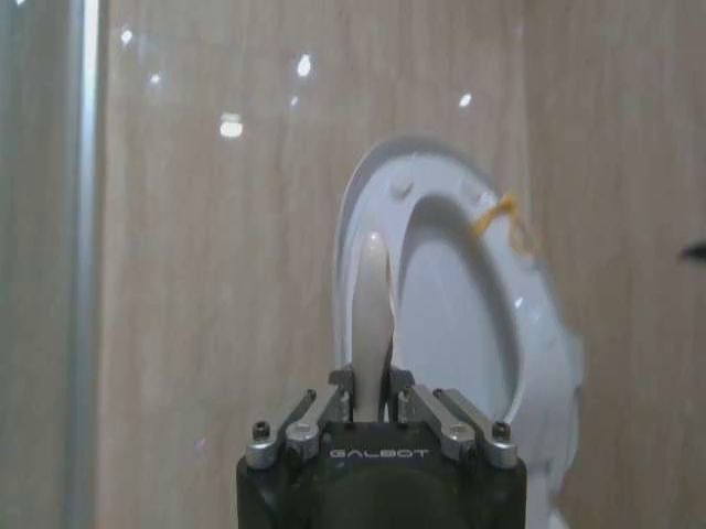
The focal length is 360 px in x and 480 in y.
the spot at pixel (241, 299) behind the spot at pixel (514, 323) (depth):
19.1cm
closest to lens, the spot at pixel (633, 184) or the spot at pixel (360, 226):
The spot at pixel (360, 226)
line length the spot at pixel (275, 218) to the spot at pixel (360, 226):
31.0cm
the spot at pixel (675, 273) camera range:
67.8cm
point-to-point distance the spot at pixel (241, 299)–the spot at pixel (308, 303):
14.5cm
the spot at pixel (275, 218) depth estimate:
81.2cm
